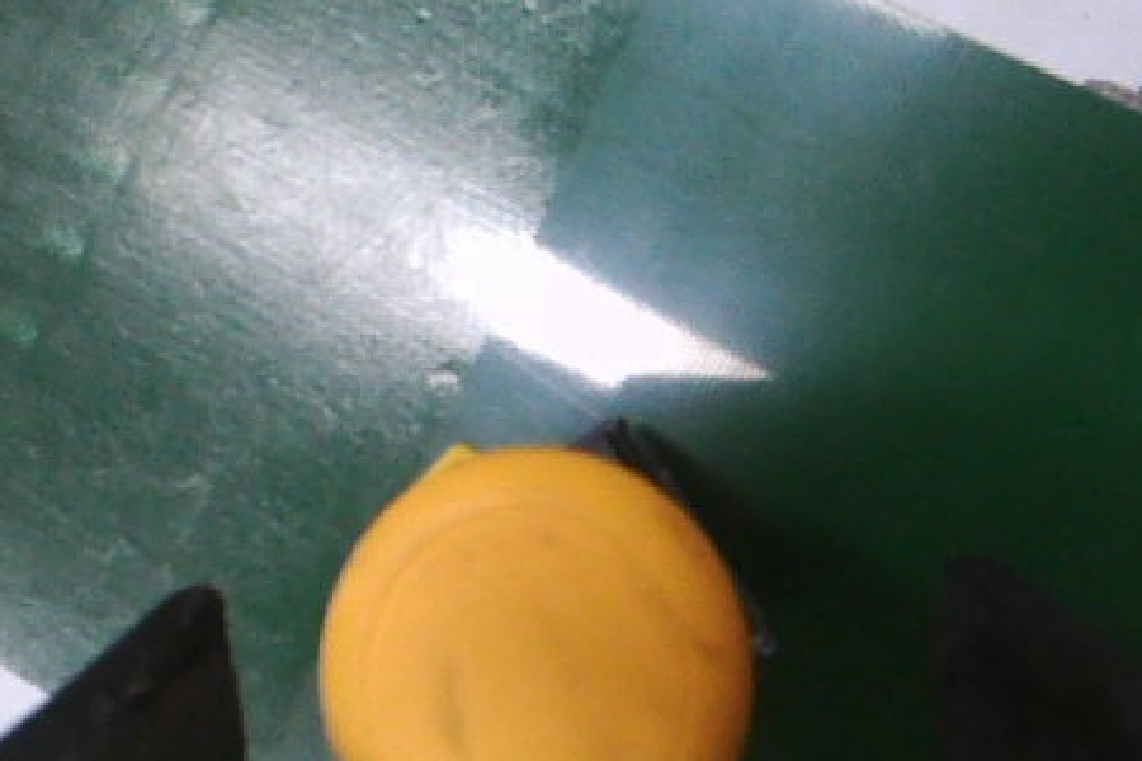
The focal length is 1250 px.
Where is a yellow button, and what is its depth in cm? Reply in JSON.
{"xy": [539, 640], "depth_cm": 11.6}
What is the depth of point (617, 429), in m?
0.185
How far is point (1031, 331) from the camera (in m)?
0.179
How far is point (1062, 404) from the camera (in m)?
0.178
